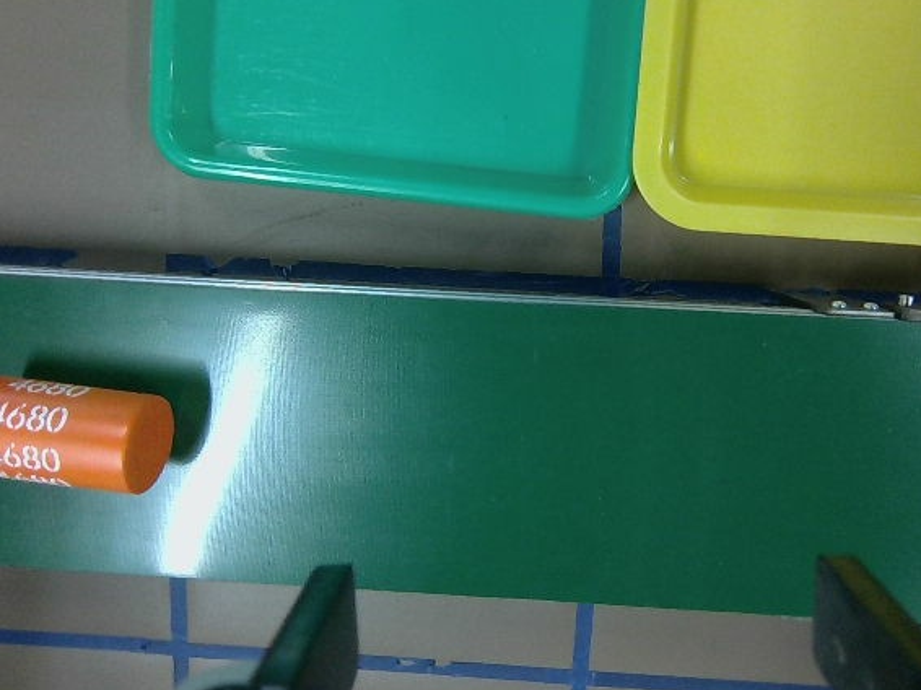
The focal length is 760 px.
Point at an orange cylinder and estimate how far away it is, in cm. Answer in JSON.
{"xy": [67, 435], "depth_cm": 32.8}
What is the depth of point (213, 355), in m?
0.355
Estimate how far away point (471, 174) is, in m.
0.399
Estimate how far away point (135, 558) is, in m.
0.372
